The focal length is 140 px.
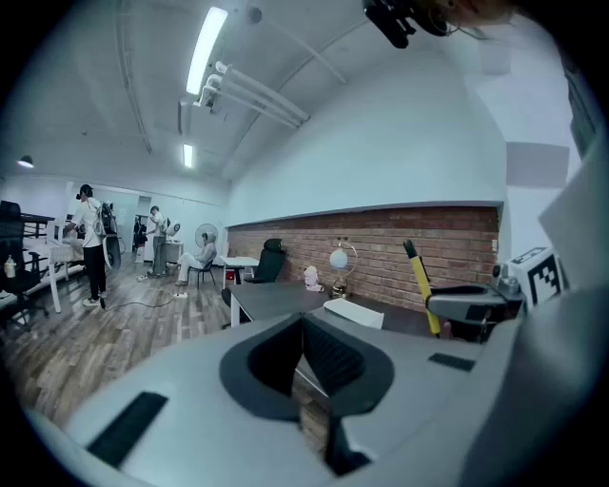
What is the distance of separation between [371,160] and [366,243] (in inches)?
24.88

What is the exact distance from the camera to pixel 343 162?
1114 mm

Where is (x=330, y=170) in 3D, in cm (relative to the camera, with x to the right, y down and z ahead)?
(24.4, -66.5, 121.6)

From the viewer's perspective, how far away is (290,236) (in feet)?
5.868

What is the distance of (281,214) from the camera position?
1753mm

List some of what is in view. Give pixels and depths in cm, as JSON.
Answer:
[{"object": "knife", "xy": [421, 275], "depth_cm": 16.5}, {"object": "box", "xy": [354, 311], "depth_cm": 59.3}]

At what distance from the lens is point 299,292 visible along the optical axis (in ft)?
3.326

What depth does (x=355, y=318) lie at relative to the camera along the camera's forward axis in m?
0.533

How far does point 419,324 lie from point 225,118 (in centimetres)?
308.7

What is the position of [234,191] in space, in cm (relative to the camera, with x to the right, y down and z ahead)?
(-204.2, -152.9, 385.8)

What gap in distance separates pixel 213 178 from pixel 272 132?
9.430 ft

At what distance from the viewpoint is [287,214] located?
5.394 feet

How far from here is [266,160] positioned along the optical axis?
92.99 inches

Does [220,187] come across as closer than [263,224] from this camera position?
No

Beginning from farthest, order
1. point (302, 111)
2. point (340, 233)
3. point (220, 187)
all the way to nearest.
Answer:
point (220, 187) → point (302, 111) → point (340, 233)

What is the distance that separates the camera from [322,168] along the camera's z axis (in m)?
1.298

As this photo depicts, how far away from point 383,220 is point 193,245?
4715mm

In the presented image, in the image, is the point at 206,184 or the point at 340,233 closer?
the point at 340,233
